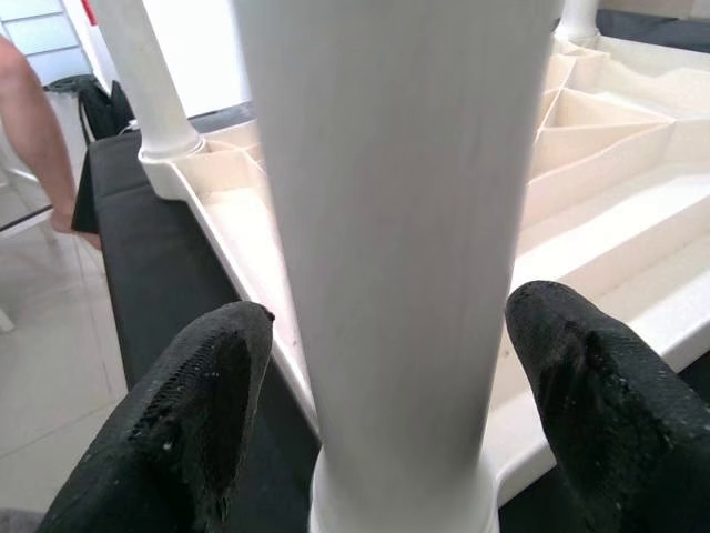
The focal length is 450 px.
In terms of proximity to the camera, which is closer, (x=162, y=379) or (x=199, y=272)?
(x=162, y=379)

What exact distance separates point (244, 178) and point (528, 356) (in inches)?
11.34

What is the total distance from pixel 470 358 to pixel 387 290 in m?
0.027

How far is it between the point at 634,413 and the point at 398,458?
0.140 feet

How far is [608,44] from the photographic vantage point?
1.555ft

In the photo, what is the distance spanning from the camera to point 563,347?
77 mm

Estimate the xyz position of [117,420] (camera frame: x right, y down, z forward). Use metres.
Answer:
(-0.033, 0.021, 0.062)

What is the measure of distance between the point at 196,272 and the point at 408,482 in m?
0.231

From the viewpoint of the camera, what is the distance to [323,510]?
4.42 inches

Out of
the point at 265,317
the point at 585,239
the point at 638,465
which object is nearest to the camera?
the point at 638,465

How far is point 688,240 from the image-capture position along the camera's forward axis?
0.771 feet

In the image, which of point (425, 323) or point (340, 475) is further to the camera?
point (340, 475)

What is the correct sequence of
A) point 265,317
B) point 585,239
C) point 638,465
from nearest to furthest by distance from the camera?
1. point 638,465
2. point 265,317
3. point 585,239

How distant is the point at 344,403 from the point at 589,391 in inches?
1.65

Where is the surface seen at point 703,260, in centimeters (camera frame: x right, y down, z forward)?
(17.2, -0.2, 22.1)

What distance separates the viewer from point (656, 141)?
0.306 m

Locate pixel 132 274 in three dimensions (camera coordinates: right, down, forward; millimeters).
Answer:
(-146, 7, 293)

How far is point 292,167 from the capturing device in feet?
0.198

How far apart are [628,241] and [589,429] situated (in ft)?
0.591

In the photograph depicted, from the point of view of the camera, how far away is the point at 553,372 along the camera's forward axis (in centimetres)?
7.9

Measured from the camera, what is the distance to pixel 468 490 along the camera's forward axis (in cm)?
10.0

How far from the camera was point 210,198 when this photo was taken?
32.5 cm

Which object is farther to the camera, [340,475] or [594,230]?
[594,230]
